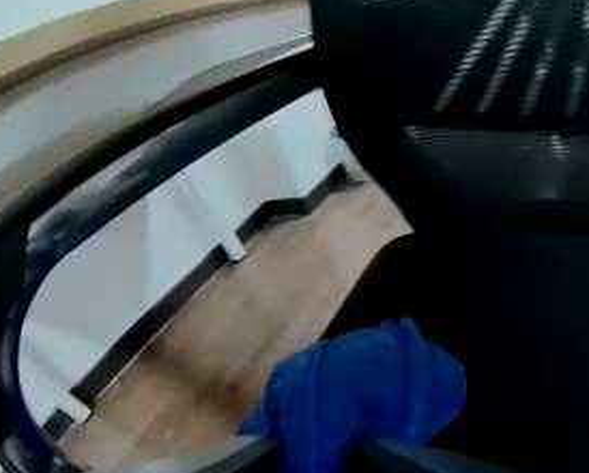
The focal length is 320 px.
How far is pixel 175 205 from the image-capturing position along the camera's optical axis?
1.351m

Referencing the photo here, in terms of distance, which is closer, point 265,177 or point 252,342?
point 252,342

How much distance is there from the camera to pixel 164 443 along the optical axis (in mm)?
790

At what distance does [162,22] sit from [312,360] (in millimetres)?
314

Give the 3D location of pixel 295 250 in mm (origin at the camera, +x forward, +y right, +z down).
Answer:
(1390, 4, 59)

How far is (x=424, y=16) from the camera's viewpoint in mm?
206

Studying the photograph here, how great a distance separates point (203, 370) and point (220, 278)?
20.42 inches

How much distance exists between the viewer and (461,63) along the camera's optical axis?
0.206 meters

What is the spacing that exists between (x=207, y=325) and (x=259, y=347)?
30.5 cm

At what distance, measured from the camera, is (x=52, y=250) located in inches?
5.45

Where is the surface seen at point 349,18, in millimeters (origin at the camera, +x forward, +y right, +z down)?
(234, 40, -173)

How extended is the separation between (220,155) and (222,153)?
14 mm

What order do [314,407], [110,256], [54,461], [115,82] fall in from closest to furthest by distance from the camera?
1. [314,407]
2. [54,461]
3. [115,82]
4. [110,256]

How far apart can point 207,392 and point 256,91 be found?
90.7 centimetres

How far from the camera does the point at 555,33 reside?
16.4 centimetres

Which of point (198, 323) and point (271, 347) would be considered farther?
point (198, 323)

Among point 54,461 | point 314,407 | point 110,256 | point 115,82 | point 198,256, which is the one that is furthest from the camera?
point 198,256

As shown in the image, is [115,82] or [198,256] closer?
[115,82]

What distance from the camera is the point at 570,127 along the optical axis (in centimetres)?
18.6

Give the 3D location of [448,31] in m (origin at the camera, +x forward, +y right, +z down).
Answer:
(0.202, 0.106, -0.150)

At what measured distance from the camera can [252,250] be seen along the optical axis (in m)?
1.539

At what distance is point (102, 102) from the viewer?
0.252 meters

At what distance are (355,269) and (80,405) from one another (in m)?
1.127
